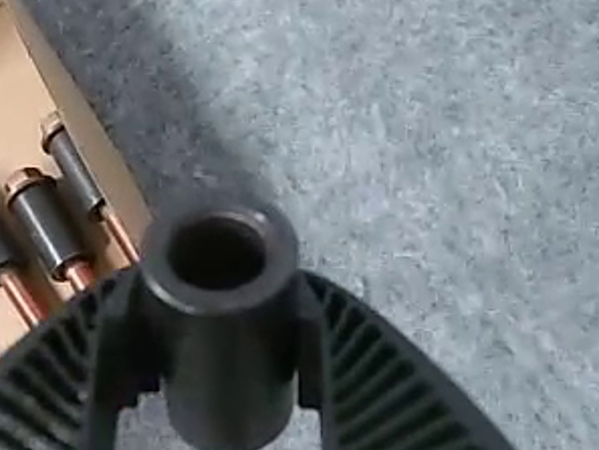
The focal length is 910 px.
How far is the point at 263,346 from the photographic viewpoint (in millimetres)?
119

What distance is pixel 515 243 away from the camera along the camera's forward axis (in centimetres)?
28.8

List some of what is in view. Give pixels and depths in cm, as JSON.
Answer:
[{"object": "black sleeve", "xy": [224, 380], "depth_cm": 12.2}]

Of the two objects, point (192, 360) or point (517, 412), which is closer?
point (192, 360)

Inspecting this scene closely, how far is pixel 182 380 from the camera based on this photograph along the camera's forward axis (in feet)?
0.406

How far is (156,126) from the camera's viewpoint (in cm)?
34.0

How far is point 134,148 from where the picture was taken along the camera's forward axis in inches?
13.44

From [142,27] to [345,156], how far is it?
0.103 m

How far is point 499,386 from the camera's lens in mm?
279

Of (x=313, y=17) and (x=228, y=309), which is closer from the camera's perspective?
(x=228, y=309)

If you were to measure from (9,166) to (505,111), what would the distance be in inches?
7.44

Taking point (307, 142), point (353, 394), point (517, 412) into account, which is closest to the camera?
point (353, 394)

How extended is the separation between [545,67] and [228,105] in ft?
0.366

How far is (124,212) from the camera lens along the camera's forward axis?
29.0cm

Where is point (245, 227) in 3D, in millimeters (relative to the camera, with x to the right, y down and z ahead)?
(-7, 0, 120)

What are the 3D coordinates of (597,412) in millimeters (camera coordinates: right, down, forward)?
(86, 54, 269)

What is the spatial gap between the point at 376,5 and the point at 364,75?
0.088ft

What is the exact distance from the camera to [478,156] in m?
0.298
